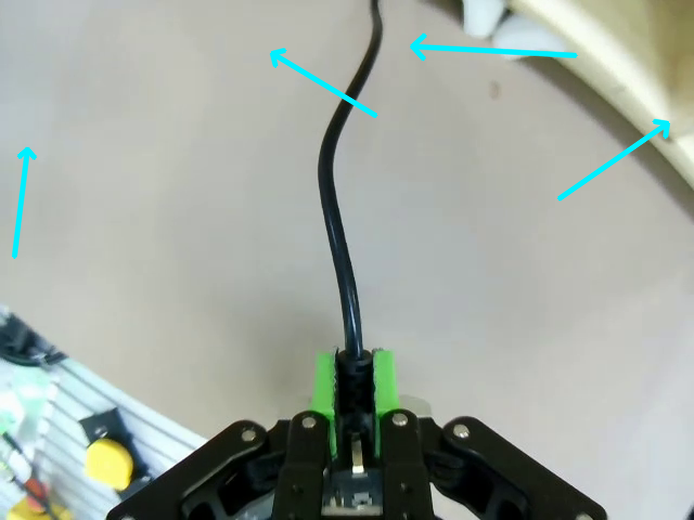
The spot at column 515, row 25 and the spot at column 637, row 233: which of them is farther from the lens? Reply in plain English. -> Depth comparison of the spot at column 515, row 25 and the spot at column 637, row 233: the farther is the spot at column 637, row 233.
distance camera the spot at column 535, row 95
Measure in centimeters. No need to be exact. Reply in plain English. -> Measured from the camera, the spot at column 535, row 95 is 30 centimetres away.
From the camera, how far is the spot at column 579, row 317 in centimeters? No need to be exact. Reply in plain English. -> Looking through the camera, the spot at column 579, row 317 is about 30 centimetres away.
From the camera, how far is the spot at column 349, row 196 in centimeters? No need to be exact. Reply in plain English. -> The scene depth at the spot at column 349, row 196 is 28 centimetres.
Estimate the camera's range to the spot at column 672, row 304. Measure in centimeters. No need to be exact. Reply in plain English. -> Looking through the camera, the spot at column 672, row 304 is about 32 centimetres away.
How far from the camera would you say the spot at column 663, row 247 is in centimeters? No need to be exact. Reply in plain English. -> The distance between the camera and the spot at column 663, row 247 comes out to 32 centimetres.
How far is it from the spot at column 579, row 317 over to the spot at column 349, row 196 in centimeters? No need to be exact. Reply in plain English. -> distance from the spot at column 579, row 317 to the spot at column 349, row 196 is roughly 23 centimetres
